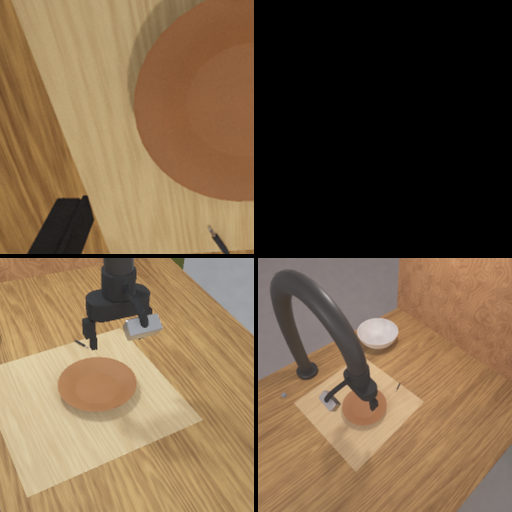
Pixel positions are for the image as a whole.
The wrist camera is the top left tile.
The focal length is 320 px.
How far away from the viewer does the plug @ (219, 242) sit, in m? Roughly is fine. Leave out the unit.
0.31

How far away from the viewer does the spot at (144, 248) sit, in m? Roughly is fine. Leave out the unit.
0.34

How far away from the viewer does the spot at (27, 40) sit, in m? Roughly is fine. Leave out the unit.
0.24

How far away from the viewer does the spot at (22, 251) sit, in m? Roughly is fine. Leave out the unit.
0.37

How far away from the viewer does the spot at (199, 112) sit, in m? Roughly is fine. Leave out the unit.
0.24

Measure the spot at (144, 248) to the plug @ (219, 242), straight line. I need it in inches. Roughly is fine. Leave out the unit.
3

